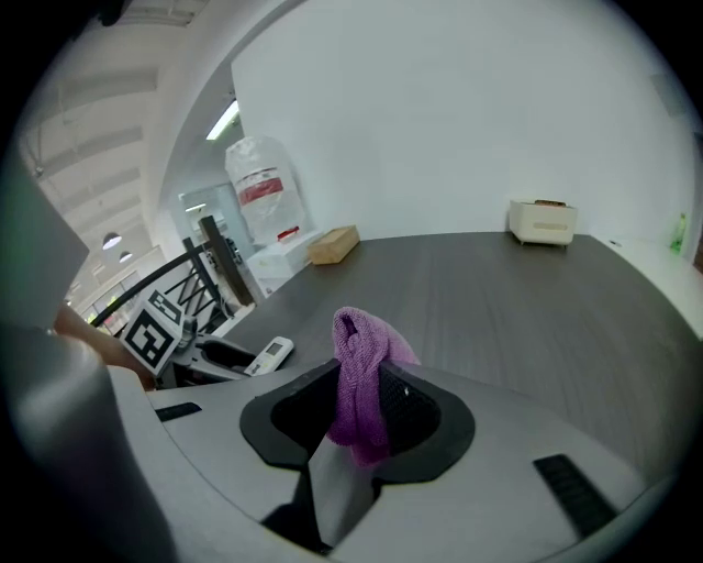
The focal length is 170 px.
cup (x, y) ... cup not found
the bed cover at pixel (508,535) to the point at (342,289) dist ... not in frame
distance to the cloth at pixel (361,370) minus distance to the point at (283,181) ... -0.49m
